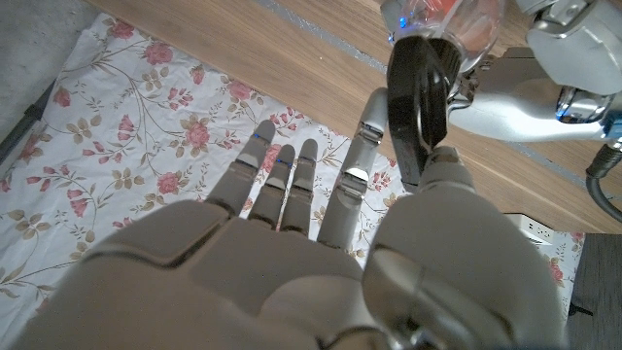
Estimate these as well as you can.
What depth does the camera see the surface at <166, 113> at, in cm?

53.2 centimeters

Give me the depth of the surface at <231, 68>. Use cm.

52.7 centimeters

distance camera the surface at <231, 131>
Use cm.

56.2 centimeters

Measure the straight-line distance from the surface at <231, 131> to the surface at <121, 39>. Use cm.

31.7 centimeters

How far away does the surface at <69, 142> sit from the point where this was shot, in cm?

47.2 centimeters

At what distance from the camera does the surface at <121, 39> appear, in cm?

51.7 centimeters

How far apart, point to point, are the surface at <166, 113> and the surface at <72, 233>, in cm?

30.9 centimeters

